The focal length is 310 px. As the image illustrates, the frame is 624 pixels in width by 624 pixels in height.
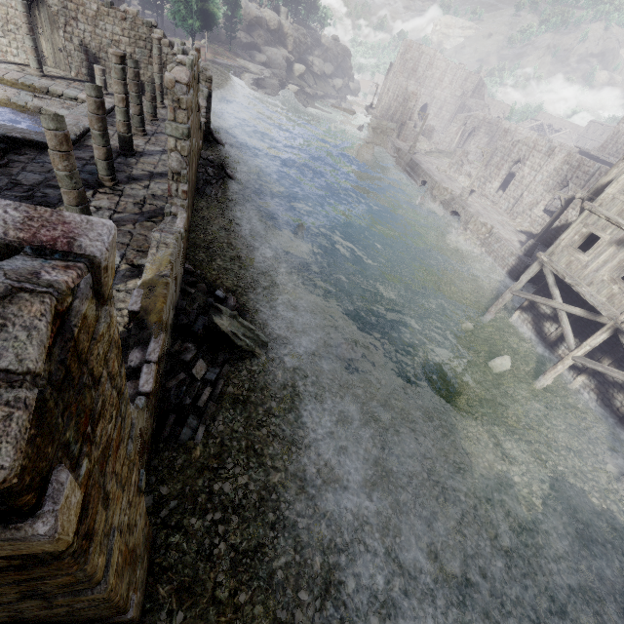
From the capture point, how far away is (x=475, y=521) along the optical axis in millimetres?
9758

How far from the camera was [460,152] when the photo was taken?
129 ft

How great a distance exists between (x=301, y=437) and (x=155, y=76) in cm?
2479

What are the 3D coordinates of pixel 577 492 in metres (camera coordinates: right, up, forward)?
(9.85, -6.71, 11.57)

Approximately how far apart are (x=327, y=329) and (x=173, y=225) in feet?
25.9

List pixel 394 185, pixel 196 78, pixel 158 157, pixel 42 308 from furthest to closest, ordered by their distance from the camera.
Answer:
pixel 394 185 > pixel 158 157 > pixel 196 78 > pixel 42 308

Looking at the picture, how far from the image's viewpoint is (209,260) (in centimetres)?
1455

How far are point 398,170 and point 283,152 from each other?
15.9m

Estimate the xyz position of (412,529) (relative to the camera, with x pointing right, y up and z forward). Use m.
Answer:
(2.91, -6.28, 8.99)

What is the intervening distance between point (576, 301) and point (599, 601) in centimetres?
1298

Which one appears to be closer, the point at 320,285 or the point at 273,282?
the point at 273,282

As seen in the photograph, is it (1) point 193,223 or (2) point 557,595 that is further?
(1) point 193,223

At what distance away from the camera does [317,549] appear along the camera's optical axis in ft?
25.1

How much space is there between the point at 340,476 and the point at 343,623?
3170 millimetres

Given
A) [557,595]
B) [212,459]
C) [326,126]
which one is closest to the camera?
[212,459]

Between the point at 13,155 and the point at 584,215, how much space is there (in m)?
24.5

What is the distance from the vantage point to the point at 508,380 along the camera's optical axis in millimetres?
15469

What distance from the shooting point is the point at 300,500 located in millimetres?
8344

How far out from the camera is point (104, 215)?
10.9 metres

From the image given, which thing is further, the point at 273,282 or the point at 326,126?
the point at 326,126

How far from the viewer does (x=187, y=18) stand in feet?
161

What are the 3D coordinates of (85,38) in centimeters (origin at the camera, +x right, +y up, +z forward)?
(-1516, 1828, 2086)

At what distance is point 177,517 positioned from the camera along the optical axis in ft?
22.5
